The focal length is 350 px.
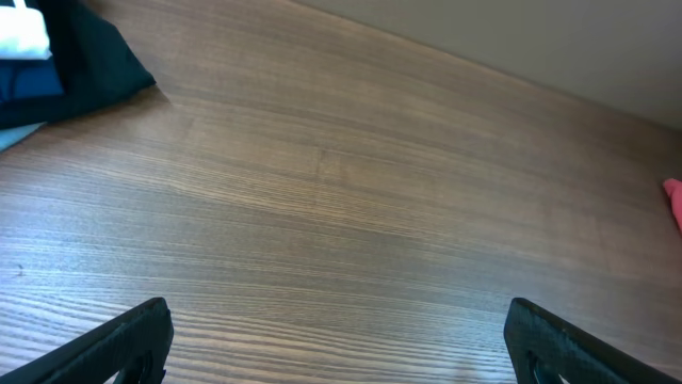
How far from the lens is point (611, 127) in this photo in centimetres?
70.9

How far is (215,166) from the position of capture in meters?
0.404

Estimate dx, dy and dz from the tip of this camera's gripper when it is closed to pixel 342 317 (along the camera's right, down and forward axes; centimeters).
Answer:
(0.2, 10.1, 27.9)

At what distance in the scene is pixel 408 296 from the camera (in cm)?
40.9

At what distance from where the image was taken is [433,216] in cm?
47.1

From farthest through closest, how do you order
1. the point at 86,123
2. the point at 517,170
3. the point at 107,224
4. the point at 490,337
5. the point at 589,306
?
the point at 517,170 > the point at 589,306 > the point at 490,337 > the point at 86,123 > the point at 107,224

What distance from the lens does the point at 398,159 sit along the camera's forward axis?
1.617 ft

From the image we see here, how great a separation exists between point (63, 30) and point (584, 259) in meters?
0.729

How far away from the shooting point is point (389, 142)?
1.646ft

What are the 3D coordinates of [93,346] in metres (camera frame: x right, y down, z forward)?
(-0.048, 0.030, 0.067)

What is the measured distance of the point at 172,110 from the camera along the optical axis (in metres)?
0.418

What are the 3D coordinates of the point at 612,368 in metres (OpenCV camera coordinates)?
(0.048, 0.031, 0.060)

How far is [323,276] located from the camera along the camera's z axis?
387mm

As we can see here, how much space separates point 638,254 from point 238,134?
2.171ft

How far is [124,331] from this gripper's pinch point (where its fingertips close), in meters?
0.051

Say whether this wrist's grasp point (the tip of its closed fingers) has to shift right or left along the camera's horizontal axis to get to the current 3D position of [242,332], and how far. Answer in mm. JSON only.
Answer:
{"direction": "left", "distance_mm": 96}

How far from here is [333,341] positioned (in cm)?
36.1

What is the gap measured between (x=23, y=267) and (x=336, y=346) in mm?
298

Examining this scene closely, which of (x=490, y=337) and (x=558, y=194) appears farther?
(x=558, y=194)

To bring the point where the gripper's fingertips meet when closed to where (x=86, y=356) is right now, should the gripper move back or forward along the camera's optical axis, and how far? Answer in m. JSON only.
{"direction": "back", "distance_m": 0.031}

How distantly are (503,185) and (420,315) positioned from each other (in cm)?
26.1

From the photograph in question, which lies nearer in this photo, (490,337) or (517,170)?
(490,337)

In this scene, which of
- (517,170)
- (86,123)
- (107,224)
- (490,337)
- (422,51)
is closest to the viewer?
(107,224)

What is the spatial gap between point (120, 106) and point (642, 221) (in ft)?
2.734

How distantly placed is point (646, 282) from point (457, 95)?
425 millimetres

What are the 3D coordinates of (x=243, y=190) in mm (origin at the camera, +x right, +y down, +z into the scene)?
(-113, -3, 401)

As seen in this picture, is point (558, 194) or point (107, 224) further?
point (558, 194)
